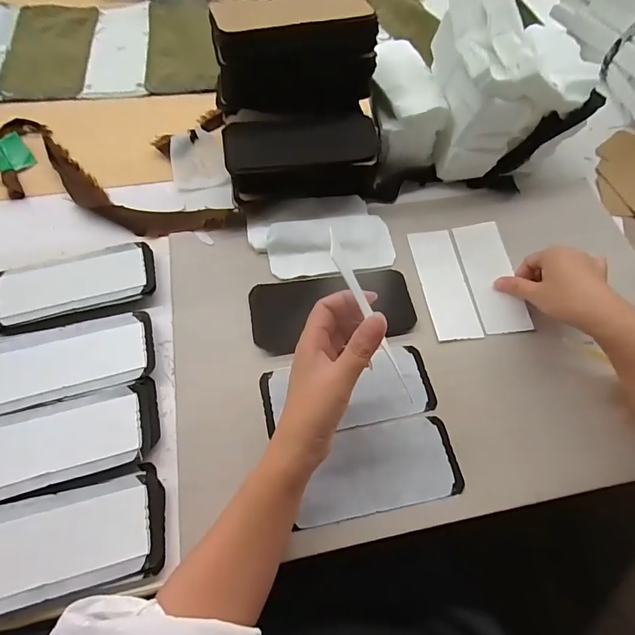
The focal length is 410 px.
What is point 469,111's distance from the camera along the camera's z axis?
46.0cm

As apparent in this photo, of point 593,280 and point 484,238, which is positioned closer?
point 593,280

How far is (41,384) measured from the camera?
38.1cm

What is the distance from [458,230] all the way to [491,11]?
0.235 m

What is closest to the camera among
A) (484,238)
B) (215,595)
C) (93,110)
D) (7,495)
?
(215,595)

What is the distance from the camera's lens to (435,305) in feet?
1.494

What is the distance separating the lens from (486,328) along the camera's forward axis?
0.445m

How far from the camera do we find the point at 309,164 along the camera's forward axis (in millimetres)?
495

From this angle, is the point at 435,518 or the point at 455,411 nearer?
the point at 435,518

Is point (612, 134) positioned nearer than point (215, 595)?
No

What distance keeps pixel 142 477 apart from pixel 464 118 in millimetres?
498

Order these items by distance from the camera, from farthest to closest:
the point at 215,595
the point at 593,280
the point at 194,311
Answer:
the point at 194,311 > the point at 593,280 > the point at 215,595

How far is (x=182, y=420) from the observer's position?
38.8 cm

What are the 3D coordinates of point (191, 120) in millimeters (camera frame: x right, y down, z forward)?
(-174, -273, 570)

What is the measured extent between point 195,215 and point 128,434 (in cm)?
27.2

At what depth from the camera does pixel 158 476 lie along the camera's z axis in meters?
0.360

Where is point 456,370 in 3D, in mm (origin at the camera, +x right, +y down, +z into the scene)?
(142, 54, 419)

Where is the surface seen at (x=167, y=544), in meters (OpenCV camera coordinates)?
(-0.121, 0.183, 0.332)

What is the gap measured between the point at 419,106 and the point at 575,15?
0.421 metres

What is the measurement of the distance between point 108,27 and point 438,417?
0.778 m

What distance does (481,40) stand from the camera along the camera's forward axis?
44.1 cm

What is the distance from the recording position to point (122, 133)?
0.554 m

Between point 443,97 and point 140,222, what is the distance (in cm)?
39.5
